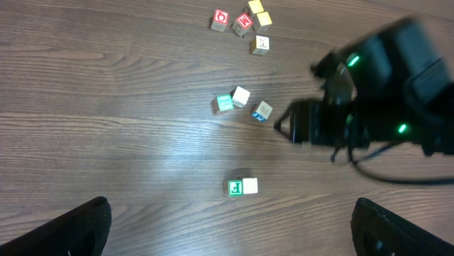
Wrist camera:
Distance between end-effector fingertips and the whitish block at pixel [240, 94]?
Something like 39.4 cm.
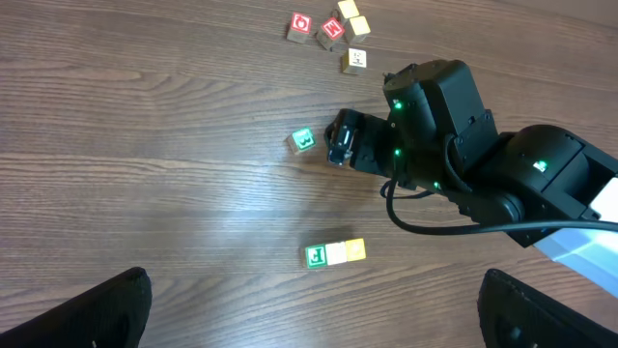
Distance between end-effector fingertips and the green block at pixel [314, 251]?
Something like 35.6 cm.
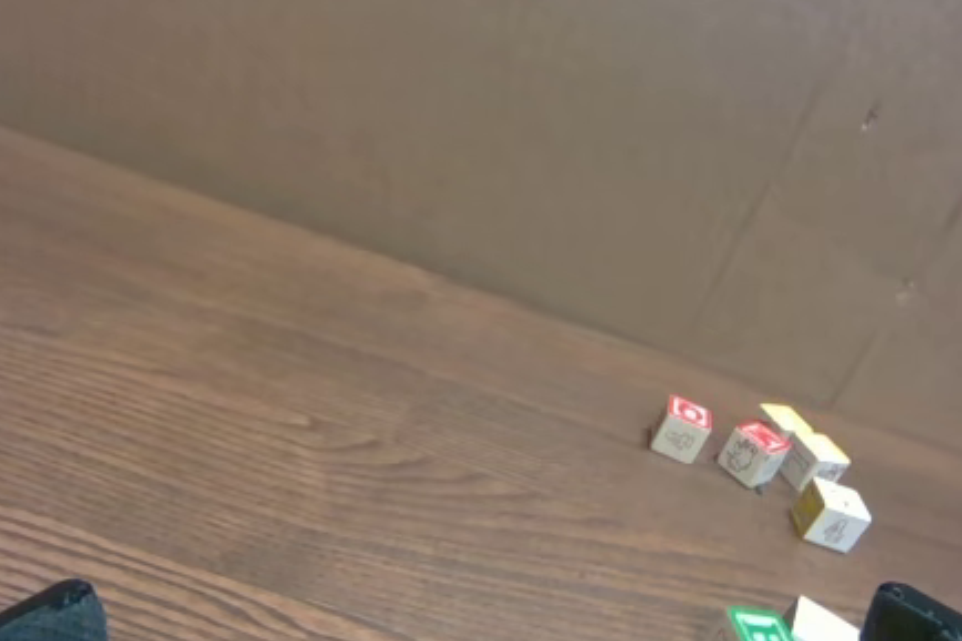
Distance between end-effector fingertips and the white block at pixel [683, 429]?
Something like 40.1 cm.
